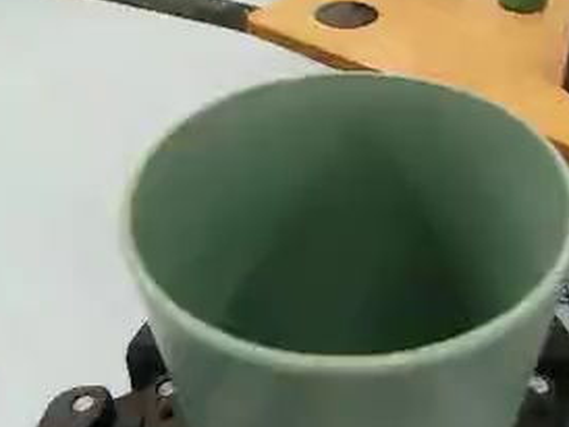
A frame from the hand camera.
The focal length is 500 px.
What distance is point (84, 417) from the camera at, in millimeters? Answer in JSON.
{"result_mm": 128}
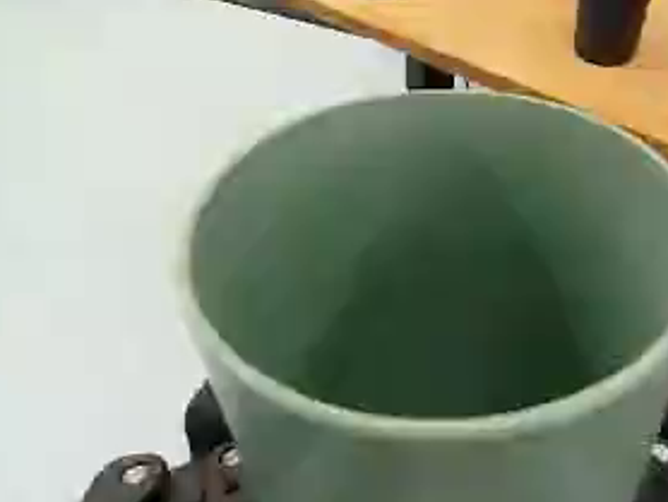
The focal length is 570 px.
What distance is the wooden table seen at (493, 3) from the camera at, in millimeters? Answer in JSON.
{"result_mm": 711}
